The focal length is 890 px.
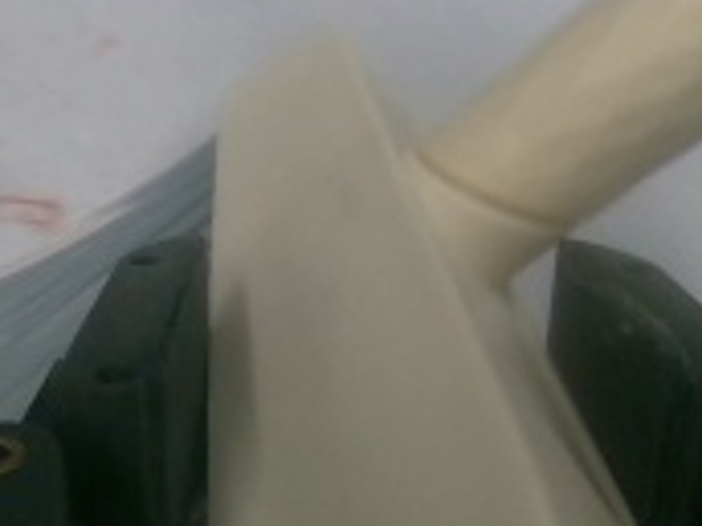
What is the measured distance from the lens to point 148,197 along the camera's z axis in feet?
0.616

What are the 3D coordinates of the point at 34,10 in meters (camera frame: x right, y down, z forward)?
(-0.074, -0.059, 0.206)

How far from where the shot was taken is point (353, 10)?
0.698 ft

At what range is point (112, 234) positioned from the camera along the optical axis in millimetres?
183

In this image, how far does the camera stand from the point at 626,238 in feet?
0.630

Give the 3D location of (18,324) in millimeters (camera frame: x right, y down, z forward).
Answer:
(-66, 12, 174)

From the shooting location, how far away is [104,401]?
0.073m

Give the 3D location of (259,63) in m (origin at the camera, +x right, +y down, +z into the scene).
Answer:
(-0.021, -0.045, 0.202)

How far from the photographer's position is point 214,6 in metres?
0.210

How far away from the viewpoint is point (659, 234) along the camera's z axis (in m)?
0.193

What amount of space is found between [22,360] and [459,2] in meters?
0.130

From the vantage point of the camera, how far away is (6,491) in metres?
0.065

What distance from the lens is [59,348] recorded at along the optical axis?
0.170 metres

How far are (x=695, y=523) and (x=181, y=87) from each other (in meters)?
0.154
